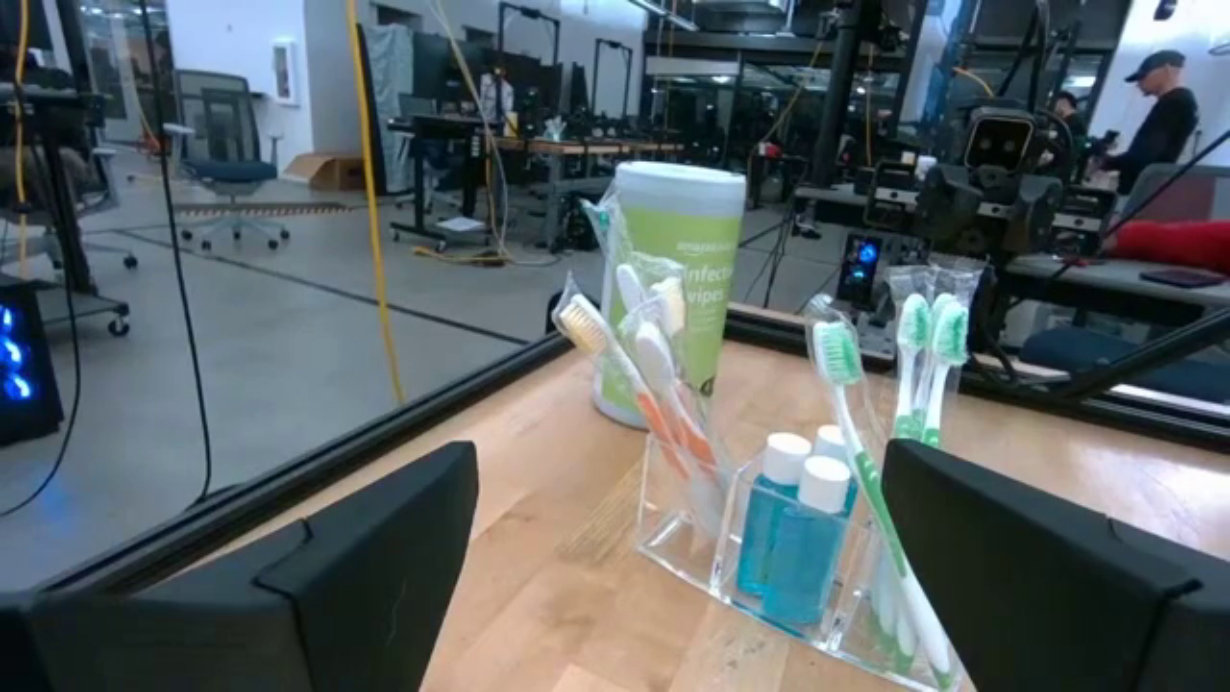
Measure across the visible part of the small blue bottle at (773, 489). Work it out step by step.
Physical span ≈ 9.2 cm
Edge pixels: (740, 589), (792, 434)
Span in pixels = √((792 − 740)² + (589 − 434)²) = 163 px
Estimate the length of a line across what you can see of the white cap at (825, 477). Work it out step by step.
Physical span ≈ 2.6 cm
Edge pixels: (818, 508), (831, 458)
Span in pixels = √((831 − 818)² + (508 − 458)²) = 52 px
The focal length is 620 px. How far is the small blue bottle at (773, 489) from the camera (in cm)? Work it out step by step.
Depth = focal length × physical span / span in pixels = 620 × 9.2 / 163 = 35.0 cm
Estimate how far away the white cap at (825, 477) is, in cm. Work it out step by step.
Depth = focal length × physical span / span in pixels = 620 × 2.6 / 52 = 31.0 cm
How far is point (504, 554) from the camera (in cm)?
36.7
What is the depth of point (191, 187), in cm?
445.8
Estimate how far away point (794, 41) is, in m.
4.93
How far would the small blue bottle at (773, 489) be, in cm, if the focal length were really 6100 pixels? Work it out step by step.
Depth = focal length × physical span / span in pixels = 6100 × 9.2 / 163 = 344.3 cm
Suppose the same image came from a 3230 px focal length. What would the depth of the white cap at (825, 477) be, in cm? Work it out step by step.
Depth = focal length × physical span / span in pixels = 3230 × 2.6 / 52 = 161.5 cm
